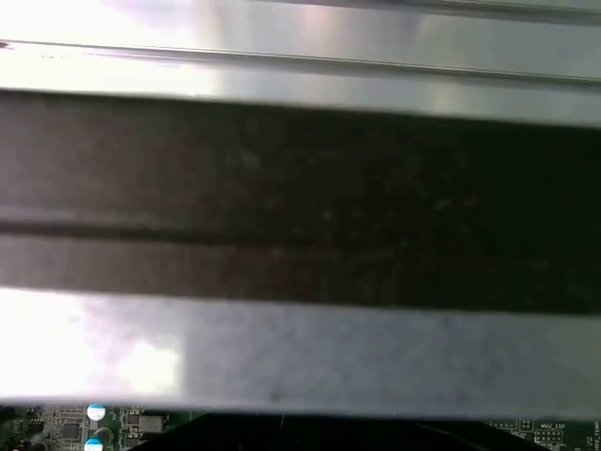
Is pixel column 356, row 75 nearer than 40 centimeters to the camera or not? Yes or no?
Yes
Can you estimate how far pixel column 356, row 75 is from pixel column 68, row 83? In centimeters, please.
Straight line: 15.3 centimeters.
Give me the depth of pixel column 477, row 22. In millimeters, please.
I'd estimate 204 millimeters.
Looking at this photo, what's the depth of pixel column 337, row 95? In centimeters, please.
19.8 centimeters from the camera.
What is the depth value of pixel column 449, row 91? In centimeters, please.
20.2 centimeters or so.
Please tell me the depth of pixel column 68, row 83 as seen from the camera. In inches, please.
Pixel column 68, row 83 sits about 7.6 inches away.
